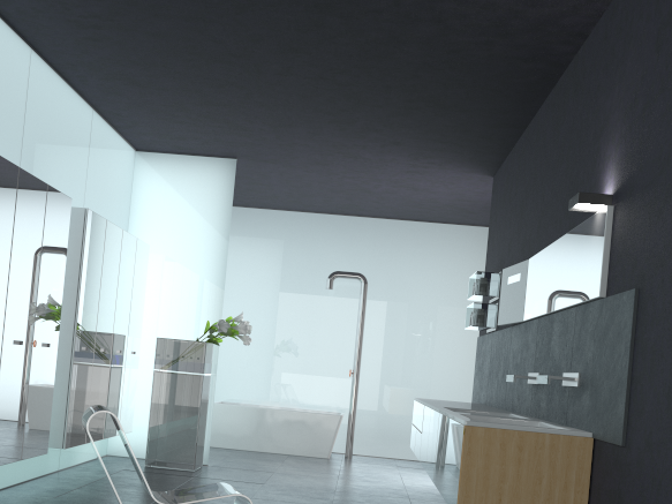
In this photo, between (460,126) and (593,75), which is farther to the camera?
(460,126)

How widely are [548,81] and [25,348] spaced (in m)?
4.69

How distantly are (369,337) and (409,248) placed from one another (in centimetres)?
154

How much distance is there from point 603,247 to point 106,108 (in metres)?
6.29

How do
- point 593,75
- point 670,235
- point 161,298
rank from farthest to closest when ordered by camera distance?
point 161,298, point 593,75, point 670,235

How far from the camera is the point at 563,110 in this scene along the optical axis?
812cm

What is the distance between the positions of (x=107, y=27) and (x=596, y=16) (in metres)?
3.63

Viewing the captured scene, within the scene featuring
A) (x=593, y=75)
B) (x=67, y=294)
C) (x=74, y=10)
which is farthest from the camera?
(x=67, y=294)

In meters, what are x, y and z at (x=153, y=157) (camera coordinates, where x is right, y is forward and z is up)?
(-2.25, 12.67, 1.16)

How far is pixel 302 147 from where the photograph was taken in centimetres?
1173

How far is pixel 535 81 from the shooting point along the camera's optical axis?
855 cm

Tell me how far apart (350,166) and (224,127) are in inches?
81.5

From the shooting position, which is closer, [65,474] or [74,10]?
[74,10]

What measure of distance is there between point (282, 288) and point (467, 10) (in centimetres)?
961

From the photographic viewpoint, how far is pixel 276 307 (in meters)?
16.3

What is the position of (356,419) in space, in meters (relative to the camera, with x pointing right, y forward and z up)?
(0.33, 16.01, -2.64)

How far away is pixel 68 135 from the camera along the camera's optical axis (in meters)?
9.92

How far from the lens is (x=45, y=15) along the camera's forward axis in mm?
7884

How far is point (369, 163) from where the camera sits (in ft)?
40.4

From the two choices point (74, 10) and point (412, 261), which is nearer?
point (74, 10)

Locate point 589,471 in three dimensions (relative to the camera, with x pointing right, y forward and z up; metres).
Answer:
(1.44, 5.80, -1.25)

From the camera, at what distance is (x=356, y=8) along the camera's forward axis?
7.22 metres

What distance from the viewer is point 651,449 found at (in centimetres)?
471
